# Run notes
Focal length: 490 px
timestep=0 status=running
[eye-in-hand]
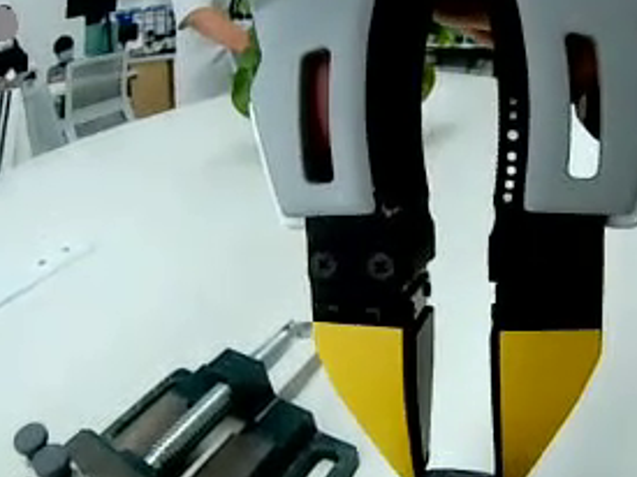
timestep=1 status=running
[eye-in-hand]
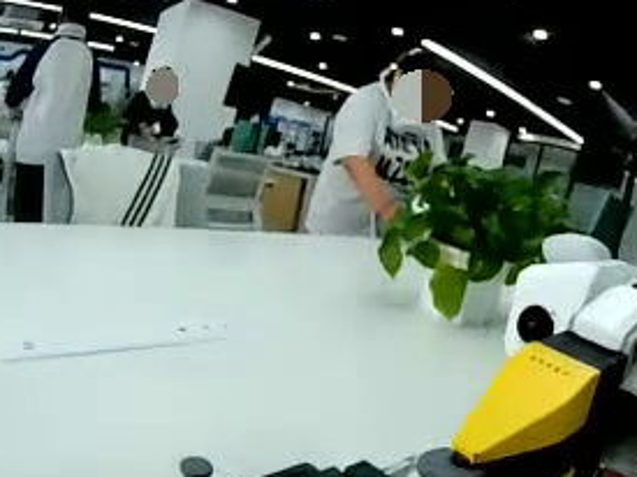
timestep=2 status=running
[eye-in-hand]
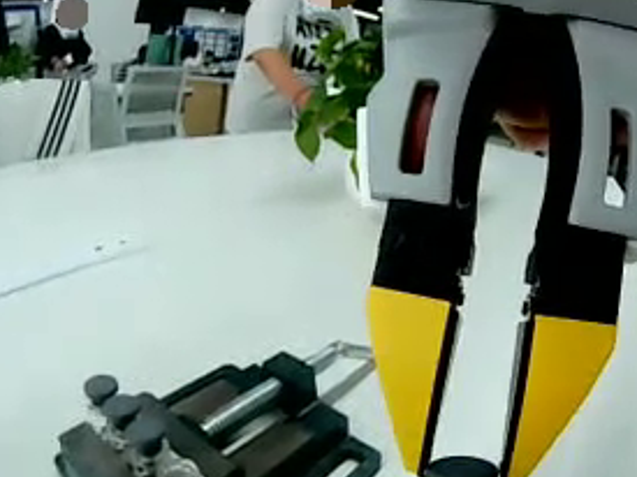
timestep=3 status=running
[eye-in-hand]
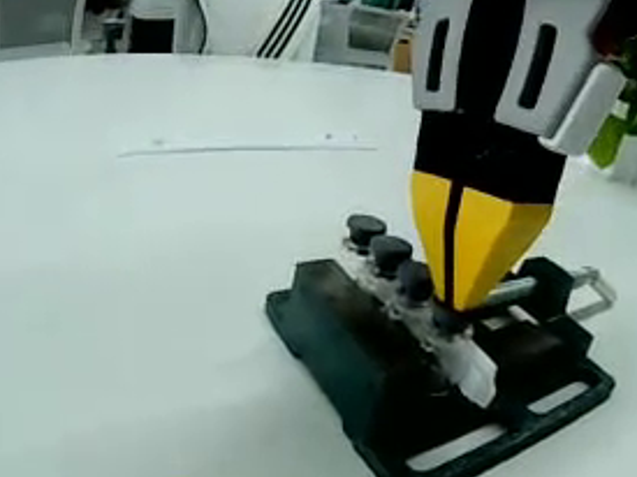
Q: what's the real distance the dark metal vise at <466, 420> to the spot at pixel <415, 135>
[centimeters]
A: 51.6 cm
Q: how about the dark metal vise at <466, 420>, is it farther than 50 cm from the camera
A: no
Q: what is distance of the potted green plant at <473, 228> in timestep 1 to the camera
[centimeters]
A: 75.0 cm
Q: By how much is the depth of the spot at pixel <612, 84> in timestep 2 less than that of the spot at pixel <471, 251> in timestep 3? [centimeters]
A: 5.1 cm
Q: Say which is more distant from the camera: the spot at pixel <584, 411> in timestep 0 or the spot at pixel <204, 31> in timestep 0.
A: the spot at pixel <204, 31> in timestep 0
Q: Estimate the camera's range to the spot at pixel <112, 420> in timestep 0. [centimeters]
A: 27.4 cm
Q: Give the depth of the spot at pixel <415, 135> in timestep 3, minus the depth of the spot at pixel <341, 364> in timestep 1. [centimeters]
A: 8.9 cm
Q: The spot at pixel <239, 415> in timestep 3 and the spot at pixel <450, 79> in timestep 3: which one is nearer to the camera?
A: the spot at pixel <450, 79> in timestep 3
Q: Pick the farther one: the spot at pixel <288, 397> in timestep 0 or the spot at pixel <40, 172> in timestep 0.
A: the spot at pixel <40, 172> in timestep 0
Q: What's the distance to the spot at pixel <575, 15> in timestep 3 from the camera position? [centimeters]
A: 11.2 cm
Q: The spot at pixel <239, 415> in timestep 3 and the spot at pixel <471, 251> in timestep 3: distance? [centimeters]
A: 11.7 cm
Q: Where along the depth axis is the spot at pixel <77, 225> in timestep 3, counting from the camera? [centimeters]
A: 31.9 cm
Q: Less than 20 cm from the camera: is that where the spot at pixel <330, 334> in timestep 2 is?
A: no
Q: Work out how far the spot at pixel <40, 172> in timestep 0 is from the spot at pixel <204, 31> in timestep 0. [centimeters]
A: 75.2 cm
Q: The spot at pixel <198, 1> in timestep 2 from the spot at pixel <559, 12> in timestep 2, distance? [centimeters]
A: 604.3 cm
